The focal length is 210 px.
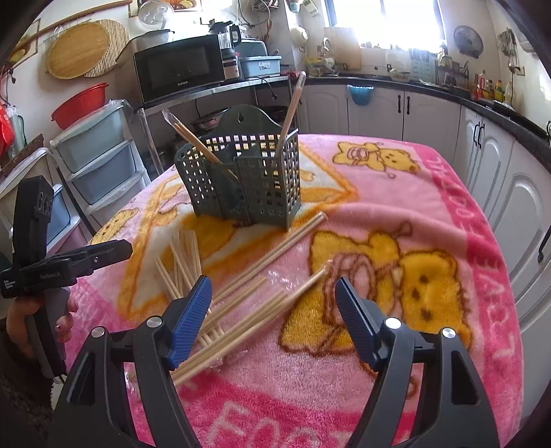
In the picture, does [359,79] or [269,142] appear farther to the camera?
[359,79]

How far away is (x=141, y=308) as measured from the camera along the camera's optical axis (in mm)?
218

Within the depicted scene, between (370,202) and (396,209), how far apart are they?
0.158 ft

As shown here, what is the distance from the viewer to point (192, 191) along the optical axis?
1.064 feet

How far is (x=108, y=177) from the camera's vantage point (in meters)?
0.647

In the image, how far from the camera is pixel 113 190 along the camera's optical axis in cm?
68.5

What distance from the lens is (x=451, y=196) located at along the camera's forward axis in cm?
29.1

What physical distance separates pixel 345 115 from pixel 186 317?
160.2cm

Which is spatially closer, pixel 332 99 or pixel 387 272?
pixel 387 272

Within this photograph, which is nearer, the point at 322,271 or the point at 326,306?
the point at 326,306

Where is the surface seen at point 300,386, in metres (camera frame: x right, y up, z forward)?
(0.022, -0.133, 0.138)

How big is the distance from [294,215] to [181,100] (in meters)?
0.833

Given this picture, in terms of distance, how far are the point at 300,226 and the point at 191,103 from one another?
1.330m

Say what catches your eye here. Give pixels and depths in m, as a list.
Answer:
- dark green perforated utensil holder [246,179]: 0.267 m
- microwave [179,69]: 0.654 m

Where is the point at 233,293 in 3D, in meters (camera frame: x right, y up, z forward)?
(-0.044, -0.074, 0.225)

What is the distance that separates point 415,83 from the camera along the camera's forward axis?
104.7 centimetres

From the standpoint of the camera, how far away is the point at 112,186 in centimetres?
68.3

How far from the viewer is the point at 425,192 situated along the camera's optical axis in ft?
1.025
